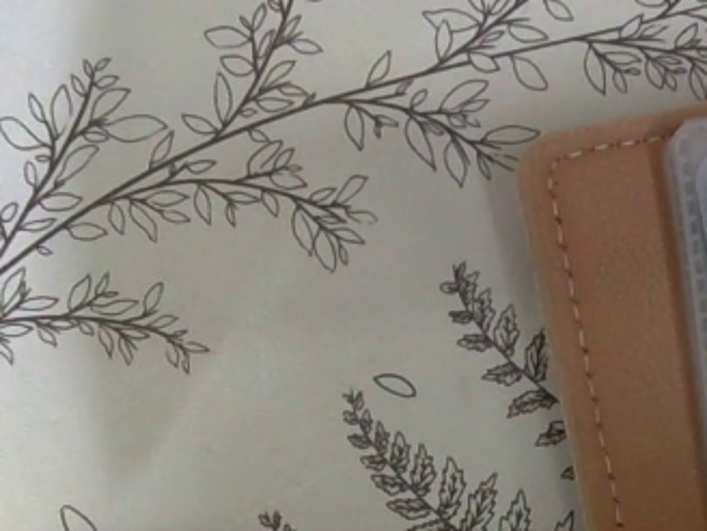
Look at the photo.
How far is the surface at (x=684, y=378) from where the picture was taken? ~0.090 m
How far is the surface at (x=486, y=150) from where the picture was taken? ~0.101 m
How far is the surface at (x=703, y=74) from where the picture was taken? ~0.099 m
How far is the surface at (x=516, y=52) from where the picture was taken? ~0.101 m
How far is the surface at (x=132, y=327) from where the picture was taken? ~0.105 m
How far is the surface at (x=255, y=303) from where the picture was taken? ~0.104 m
